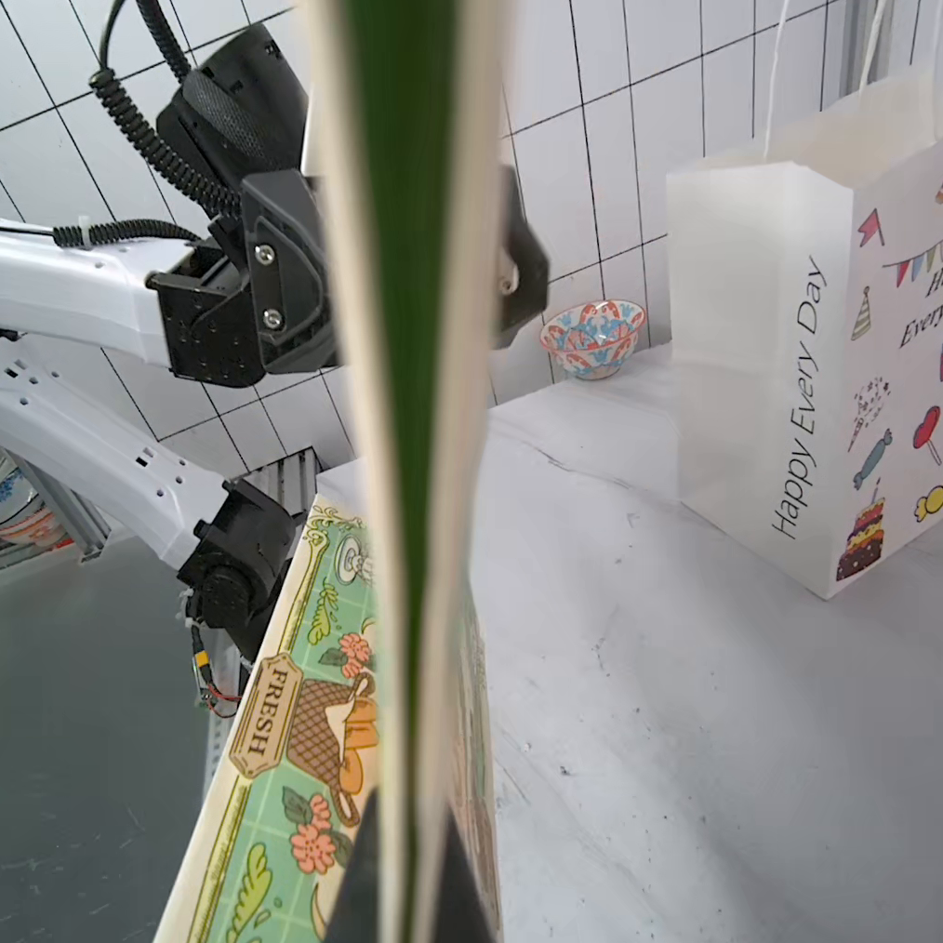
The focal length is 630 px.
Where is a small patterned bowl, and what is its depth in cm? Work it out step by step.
Position in the image: (591, 335)
Endpoints: (564, 369), (619, 300)
Size in the image = sqrt((619 - 564)**2 + (369 - 300)**2) = 88 px
Physical size ~ 11.0 cm
Distance from the camera = focal length * physical size / size in the image = 630 * 11.0 / 88 = 78.8 cm
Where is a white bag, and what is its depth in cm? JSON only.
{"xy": [865, 238], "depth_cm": 31.8}
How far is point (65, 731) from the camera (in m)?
0.566
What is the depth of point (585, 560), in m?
0.537
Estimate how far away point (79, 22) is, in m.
0.548
